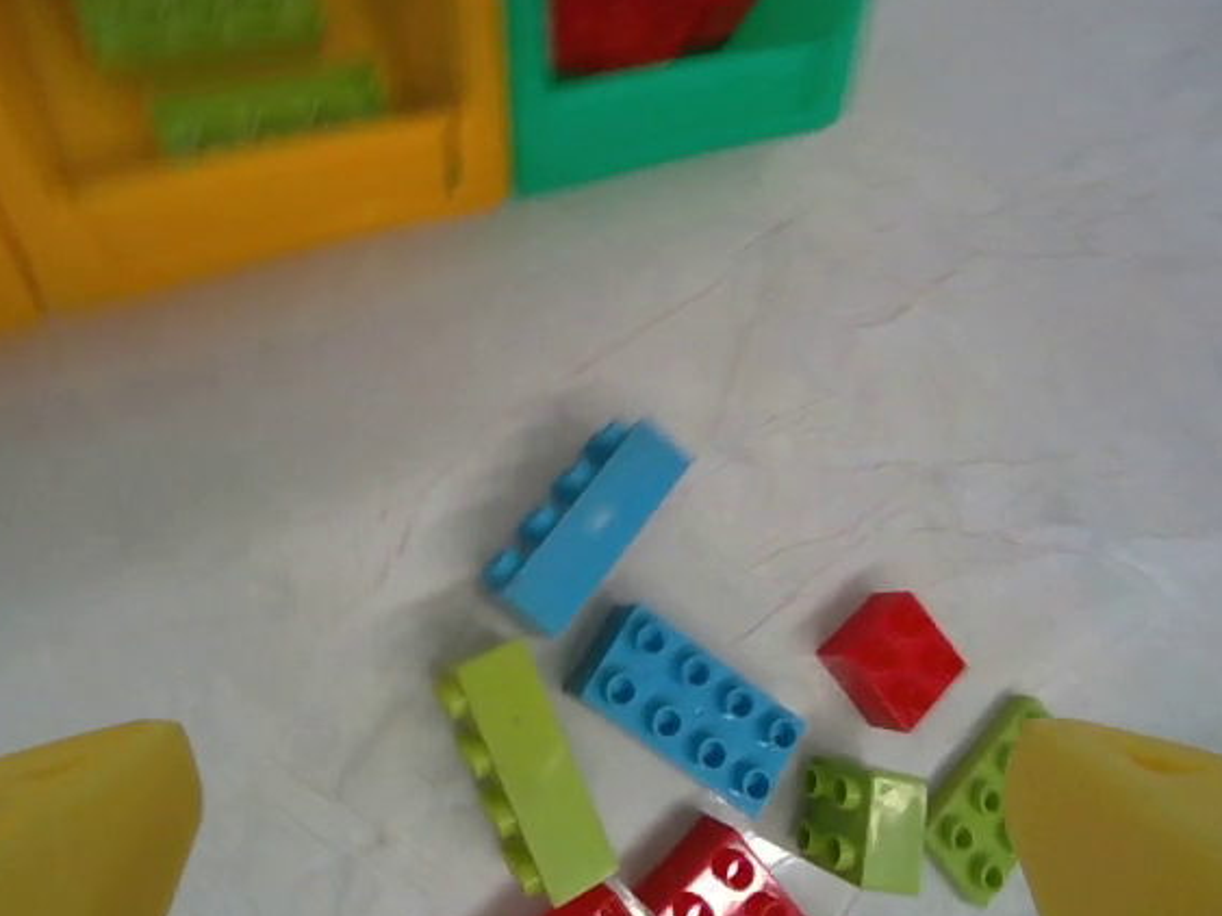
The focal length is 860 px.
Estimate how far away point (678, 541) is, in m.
0.270
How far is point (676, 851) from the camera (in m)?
0.247
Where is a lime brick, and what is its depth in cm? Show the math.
Location: (862, 810)
Edge pixels: (799, 816), (924, 833)
Size in the image = sqrt((924 - 799)^2 + (833 - 816)^2) = 126 px
Real size: about 3.7 cm
Distance from the camera = focal length * real size / size in the image = 860 * 3.7 / 126 = 25.3 cm
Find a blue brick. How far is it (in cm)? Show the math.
Location: (645, 678)
Edge pixels: (595, 641), (782, 770)
Size in the image = sqrt((782 - 595)^2 + (770 - 641)^2) = 227 px
Real size: about 6.6 cm
Distance from the camera = focal length * real size / size in the image = 860 * 6.6 / 227 = 25.0 cm
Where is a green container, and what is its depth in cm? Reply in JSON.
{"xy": [775, 81], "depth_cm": 26.4}
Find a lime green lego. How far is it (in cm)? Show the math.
Location: (511, 743)
Edge pixels: (477, 658), (576, 894)
Size in the image = sqrt((576 - 477)^2 + (894 - 658)^2) = 256 px
Real size: about 6.3 cm
Distance from the camera = focal length * real size / size in the image = 860 * 6.3 / 256 = 21.2 cm
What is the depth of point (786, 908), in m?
0.234
